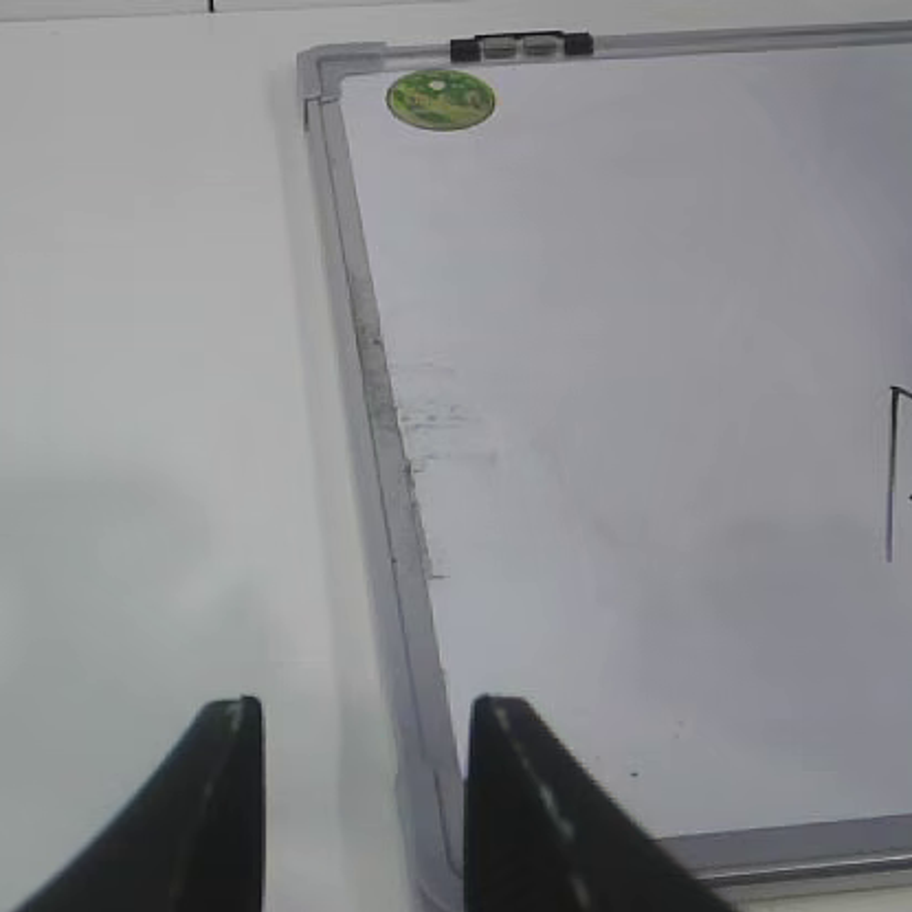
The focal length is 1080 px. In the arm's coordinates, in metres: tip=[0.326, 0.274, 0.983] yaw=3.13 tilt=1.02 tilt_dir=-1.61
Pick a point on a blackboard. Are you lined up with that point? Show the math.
Blackboard: at (379, 440)
Going straight down, the gripper lands: below the image
Offset right in the image ≈ 0.017 m
Offset up in the image ≈ 0.216 m
Image right, in the arm's axes = (cos(yaw), sin(yaw)) = (cos(3.13), sin(3.13)) = (-1.000, 0.012)
Image up, in the arm's axes = (-sin(yaw), cos(yaw)) = (-0.012, -1.000)
Move = offset right × image right + offset up × image up = 0.017 × (-1.000, 0.012) + 0.216 × (-0.012, -1.000) = (-0.020, -0.216) m
Target = tip + move = (0.326, 0.274) + (-0.020, -0.216) = (0.306, 0.058) m
Distance to move = √((-0.020)² + (-0.216)²) = 0.217 m
Lined up (within 0.02 m)? 0.217 ≥ 0.02, so no
